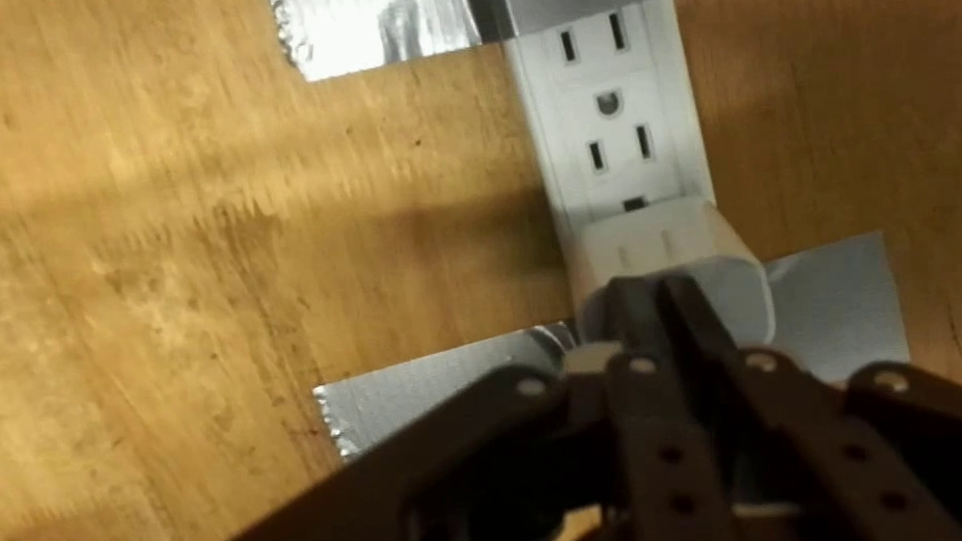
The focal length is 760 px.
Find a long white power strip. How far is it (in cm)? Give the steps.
Position in the image: (600, 66)
Opposite edges: (587, 17), (641, 207)
Size in the image = sqrt((641 - 587)**2 + (207 - 17)**2) = 198 px
Physical size ~ 5.0 cm
Depth = focal length * physical size / size in the image = 760 * 5.0 / 198 = 19.2 cm
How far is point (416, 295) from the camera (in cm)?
23.8
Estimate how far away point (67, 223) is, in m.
0.229
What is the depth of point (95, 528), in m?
0.262
